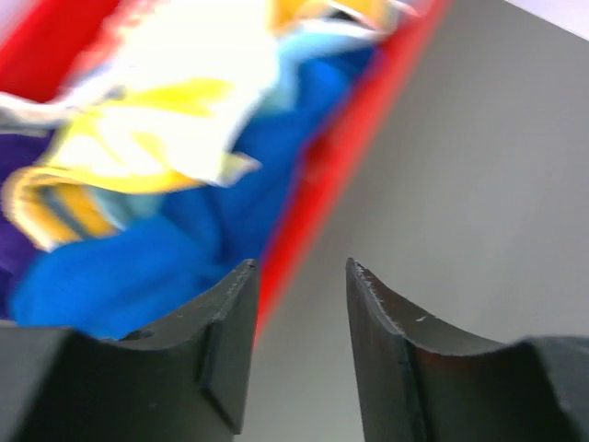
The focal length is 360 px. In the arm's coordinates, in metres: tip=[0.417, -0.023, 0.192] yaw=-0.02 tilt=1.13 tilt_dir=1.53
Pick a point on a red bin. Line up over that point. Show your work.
Red bin: pixel (317, 180)
Going straight down, the gripper lands at: (296, 293)
Offset right in the image ≈ 0.014 m
Offset up in the image ≈ 0.079 m
Image right, in the arm's axes = (cos(yaw), sin(yaw)) = (cos(-0.02), sin(-0.02)) = (1.000, -0.020)
Image up, in the arm's axes = (-sin(yaw), cos(yaw)) = (0.020, 1.000)
Move = offset right · image right + offset up · image up = 0.014 · (1.000, -0.020) + 0.079 · (0.020, 1.000) = (0.016, 0.079) m
New position = tip + move = (0.417, -0.023) + (0.016, 0.079) = (0.433, 0.056) m
Distance to move = √(0.016² + 0.079²) = 0.081 m
Lined up before the move (within 0.02 m)? 0.081 ≥ 0.02, so no
